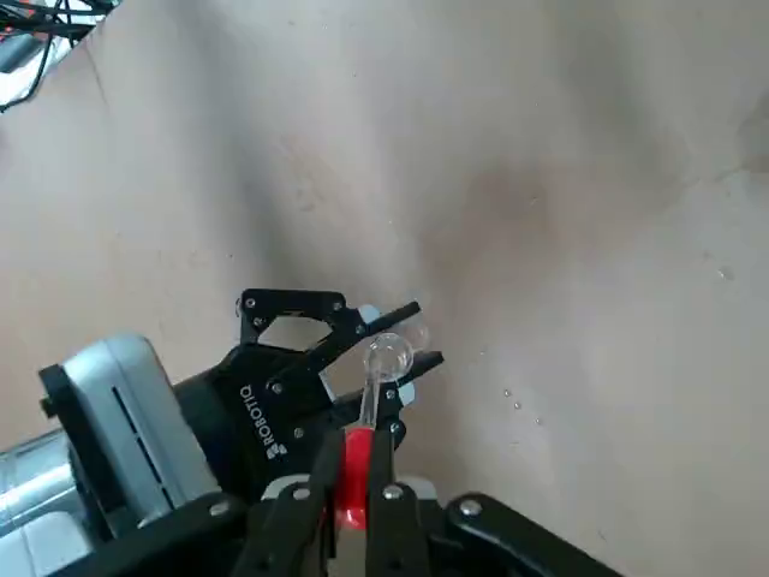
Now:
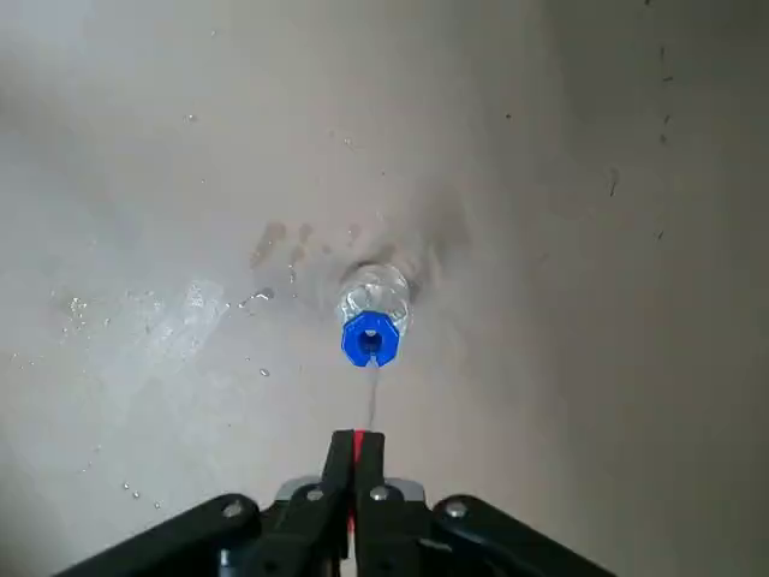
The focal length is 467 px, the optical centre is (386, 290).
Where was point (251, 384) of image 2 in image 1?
[702, 286]
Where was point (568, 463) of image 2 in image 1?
out of view
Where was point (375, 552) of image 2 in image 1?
on the gripper
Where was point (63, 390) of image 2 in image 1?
[465, 277]
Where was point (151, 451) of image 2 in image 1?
[548, 357]
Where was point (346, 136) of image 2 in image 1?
out of view
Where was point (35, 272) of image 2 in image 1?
[464, 145]
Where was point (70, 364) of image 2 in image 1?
[479, 249]
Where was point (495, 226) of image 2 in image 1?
out of view
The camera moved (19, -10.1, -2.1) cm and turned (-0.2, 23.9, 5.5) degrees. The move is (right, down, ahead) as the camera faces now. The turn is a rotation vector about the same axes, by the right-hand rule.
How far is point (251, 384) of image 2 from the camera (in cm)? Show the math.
Same point in image 1: (702, 286)
Lens distortion: small
With the camera's turn undone = (702, 286) rotated by (0.2, -23.9, -5.5) degrees = (469, 268)
Parallax in x = 469 − 251 = 218 px
Pixels from centre = 469 − 386 = 83 px
Depth = (focal length × move right − pixels from centre × move ahead) ÷ parallax = (467 × 19 − 83 × (-2.1)) ÷ 218 = (8873 − (-174.3)) ÷ 218 = 9047.3 ÷ 218 = 41.5 cm
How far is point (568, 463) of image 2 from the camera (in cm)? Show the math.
Same point in image 1: out of view, so can't triangulate
Depth by eye ≈ 42.5 cm
